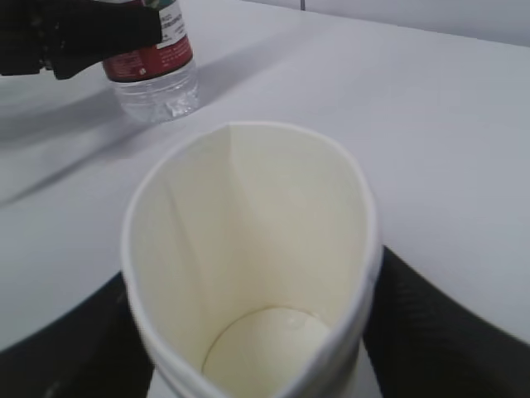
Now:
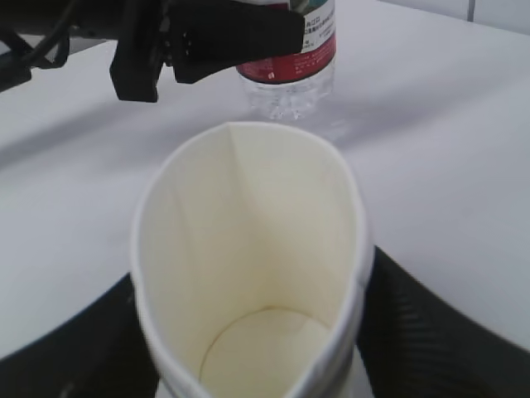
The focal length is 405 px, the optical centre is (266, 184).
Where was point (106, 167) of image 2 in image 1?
out of view
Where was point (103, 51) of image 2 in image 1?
out of view
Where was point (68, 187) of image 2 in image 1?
out of view
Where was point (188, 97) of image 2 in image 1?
[52, 92]
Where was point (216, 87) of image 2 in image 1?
[82, 82]
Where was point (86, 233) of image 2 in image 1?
out of view
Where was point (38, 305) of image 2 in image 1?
out of view
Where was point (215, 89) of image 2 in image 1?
[81, 84]
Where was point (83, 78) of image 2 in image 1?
out of view
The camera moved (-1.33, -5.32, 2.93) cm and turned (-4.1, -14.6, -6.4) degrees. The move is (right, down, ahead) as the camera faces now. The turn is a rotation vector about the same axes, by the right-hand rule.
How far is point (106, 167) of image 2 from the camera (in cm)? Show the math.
Same point in image 1: out of view, so can't triangulate
Estimated depth ≈ 35.7 cm
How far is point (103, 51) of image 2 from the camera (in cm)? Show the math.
Same point in image 1: out of view, so can't triangulate
Estimated depth ≈ 61.7 cm
